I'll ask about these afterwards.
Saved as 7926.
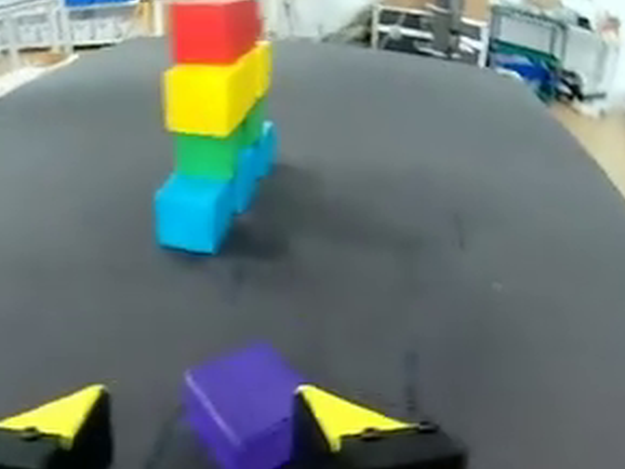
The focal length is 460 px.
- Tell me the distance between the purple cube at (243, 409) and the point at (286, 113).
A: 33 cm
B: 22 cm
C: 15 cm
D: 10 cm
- A
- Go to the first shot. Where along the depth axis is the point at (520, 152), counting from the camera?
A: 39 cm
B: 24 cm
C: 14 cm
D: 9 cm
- A
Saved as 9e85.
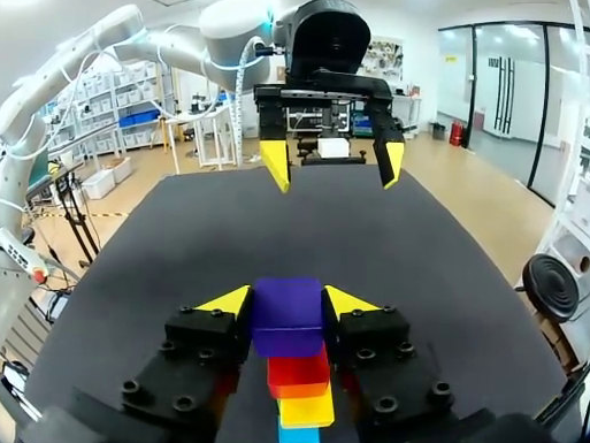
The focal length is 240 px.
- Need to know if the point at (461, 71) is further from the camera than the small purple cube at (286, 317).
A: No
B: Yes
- B
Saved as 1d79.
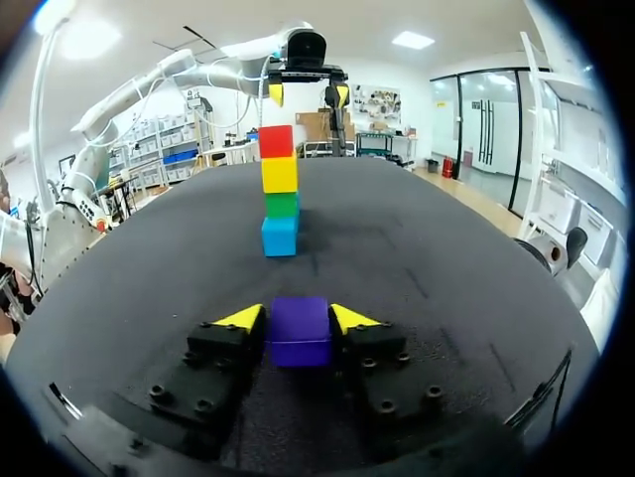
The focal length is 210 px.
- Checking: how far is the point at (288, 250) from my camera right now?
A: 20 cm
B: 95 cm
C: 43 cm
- A
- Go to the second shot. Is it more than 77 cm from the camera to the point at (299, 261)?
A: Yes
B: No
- B
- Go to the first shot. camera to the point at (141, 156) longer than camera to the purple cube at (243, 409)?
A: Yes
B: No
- A
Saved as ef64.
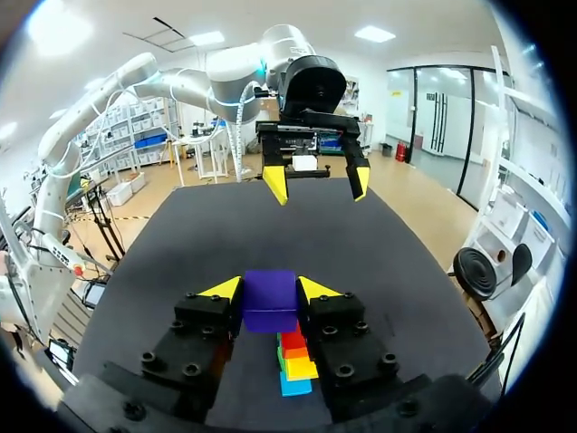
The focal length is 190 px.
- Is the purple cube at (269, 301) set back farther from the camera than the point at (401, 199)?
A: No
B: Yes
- A
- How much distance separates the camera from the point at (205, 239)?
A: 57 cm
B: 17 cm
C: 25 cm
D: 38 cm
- D
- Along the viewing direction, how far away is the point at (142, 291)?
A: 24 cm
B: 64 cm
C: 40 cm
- A
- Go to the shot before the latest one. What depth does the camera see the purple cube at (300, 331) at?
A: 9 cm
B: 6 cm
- A
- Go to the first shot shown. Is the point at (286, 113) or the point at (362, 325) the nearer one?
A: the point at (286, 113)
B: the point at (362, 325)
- B
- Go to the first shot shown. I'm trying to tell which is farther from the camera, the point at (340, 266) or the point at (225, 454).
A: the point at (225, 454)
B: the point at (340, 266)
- B
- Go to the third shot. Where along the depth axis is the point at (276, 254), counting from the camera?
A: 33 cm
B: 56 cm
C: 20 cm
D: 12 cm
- C
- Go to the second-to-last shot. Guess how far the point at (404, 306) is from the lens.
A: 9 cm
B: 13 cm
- B
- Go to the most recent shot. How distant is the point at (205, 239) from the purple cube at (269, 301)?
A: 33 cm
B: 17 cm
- A
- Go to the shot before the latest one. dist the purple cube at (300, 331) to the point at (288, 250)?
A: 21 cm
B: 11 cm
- B
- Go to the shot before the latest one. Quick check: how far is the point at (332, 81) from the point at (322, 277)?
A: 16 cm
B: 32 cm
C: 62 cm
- B
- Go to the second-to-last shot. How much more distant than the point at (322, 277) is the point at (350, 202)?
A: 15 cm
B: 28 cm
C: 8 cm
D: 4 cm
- A
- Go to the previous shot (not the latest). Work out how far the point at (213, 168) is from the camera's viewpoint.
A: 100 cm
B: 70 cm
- B
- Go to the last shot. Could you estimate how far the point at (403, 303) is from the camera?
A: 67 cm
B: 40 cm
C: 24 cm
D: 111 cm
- C
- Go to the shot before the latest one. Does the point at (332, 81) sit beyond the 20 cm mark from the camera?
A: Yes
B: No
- A
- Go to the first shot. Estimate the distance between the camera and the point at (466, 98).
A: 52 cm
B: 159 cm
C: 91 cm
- A
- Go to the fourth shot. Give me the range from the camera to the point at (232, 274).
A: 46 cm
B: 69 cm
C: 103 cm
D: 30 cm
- D
